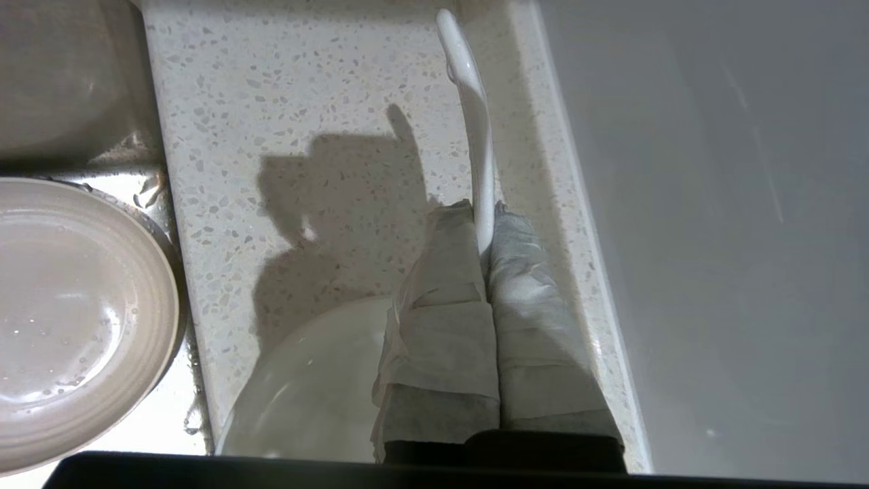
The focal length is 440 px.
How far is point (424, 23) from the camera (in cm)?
25.7
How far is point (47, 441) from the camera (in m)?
0.32
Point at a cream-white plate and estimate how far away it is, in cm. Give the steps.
Pixel: (89, 293)
Endpoints: (89, 193), (89, 441)
Span in the image = 441 - 193 = 248 px
Physical span: about 19.1 cm
Distance from the camera = focal length * physical span / span in the image = 440 * 19.1 / 248 = 33.9 cm
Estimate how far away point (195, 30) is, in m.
0.20
